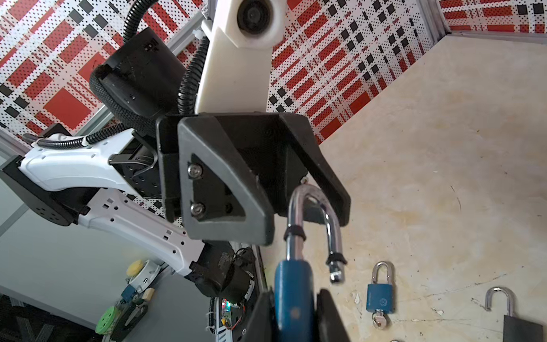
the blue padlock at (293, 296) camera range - 81 mm
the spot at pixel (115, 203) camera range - 456 mm
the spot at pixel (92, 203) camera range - 441 mm
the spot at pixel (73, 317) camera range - 960 mm
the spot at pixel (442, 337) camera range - 322 mm
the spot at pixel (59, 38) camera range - 597 mm
